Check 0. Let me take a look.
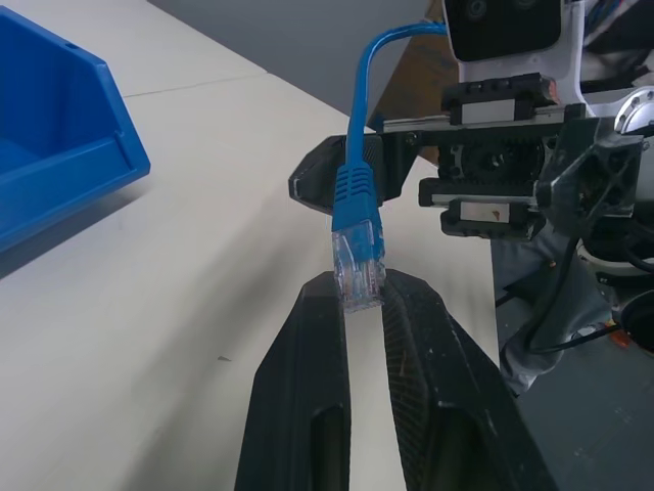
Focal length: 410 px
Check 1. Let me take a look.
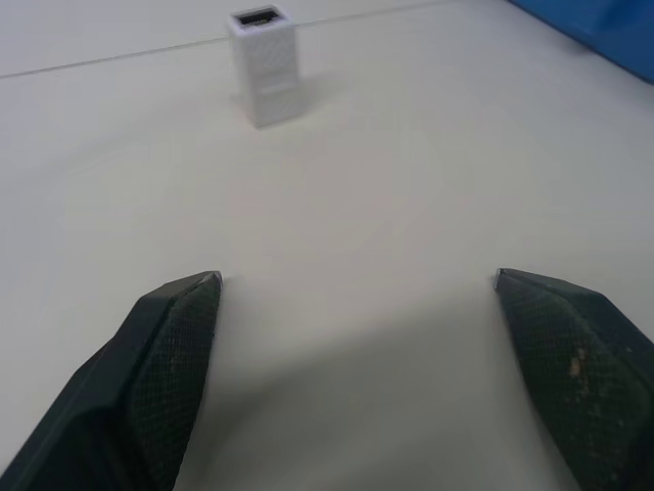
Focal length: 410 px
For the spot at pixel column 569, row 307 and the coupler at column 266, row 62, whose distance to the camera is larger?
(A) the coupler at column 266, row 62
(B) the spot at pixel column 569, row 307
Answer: A
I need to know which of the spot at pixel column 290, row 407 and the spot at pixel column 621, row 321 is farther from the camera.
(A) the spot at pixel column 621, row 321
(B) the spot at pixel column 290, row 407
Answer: B
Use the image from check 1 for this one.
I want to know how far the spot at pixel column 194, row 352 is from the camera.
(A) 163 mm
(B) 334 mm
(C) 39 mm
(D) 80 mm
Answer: D
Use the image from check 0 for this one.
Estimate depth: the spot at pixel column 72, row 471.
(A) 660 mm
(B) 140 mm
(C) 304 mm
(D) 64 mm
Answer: B
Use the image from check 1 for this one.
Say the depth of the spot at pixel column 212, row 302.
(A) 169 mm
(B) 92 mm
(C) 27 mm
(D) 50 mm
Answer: B
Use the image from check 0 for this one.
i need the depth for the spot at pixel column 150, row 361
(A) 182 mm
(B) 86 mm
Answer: A
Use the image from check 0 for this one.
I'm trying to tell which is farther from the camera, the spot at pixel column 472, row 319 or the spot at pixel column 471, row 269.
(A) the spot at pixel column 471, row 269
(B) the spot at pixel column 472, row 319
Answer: A
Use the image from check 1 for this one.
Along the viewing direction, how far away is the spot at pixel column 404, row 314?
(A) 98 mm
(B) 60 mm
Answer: A
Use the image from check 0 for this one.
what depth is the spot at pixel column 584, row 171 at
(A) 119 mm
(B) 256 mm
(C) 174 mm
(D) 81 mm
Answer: A
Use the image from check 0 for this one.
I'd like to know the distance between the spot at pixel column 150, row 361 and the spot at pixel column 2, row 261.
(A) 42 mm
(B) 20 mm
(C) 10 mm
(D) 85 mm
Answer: D
